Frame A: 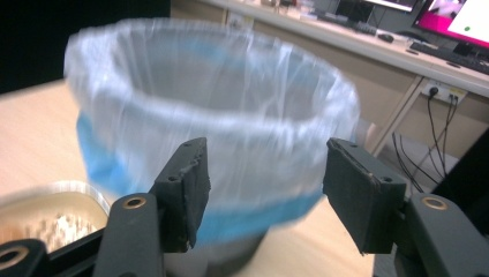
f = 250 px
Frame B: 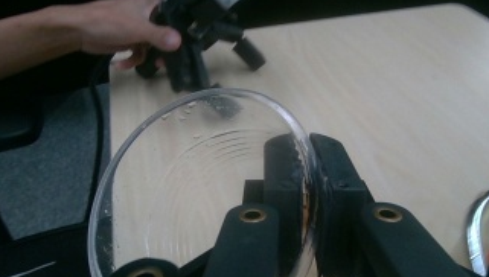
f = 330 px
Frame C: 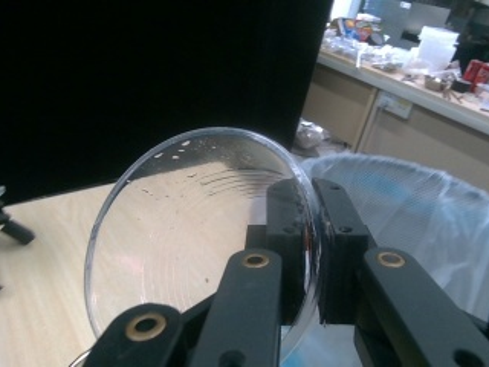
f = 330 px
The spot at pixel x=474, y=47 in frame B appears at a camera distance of 0.45 m.
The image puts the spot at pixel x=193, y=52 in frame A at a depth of 0.32 m.
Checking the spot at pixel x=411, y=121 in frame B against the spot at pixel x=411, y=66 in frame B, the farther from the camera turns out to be the spot at pixel x=411, y=66 in frame B.
